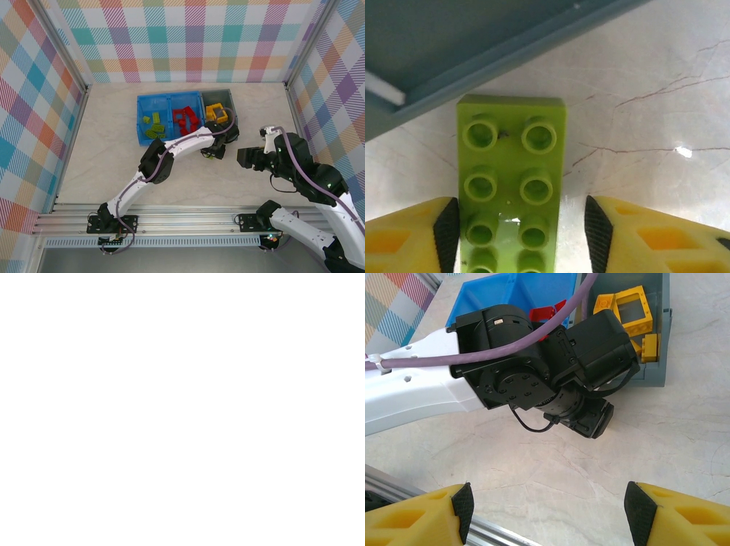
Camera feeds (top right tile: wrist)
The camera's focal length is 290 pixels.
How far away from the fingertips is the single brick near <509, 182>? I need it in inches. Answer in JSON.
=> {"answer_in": 0.6}
